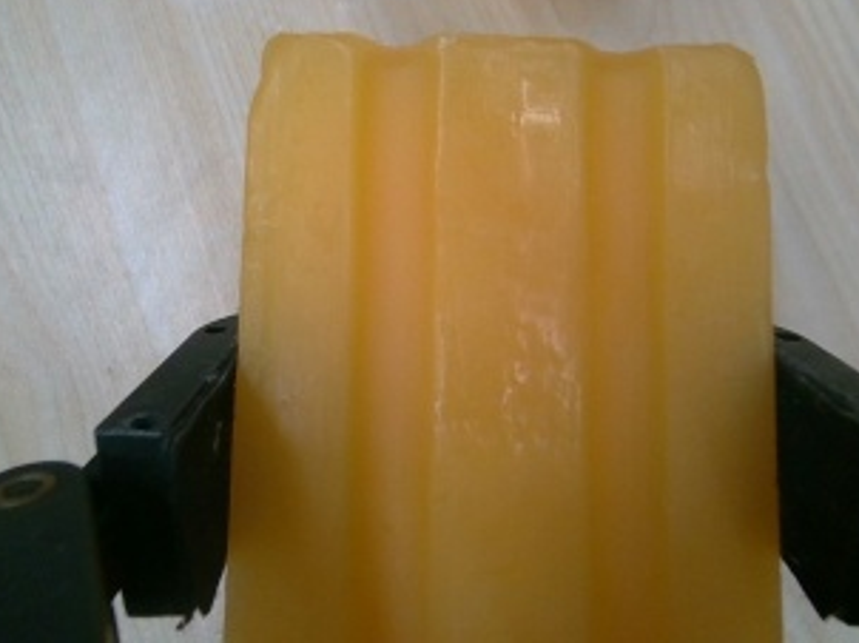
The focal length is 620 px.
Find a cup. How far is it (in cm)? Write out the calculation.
Location: (510, 357)
Opposite edges: (240, 338), (772, 338)
Apparent size = 772 − 240 = 532 px
Real size ≈ 6.8 cm
Distance = focal length × real size / apparent size = 620 × 6.8 / 532 = 7.9 cm
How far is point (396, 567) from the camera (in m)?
0.074
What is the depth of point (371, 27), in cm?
16.1
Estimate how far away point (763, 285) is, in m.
0.079
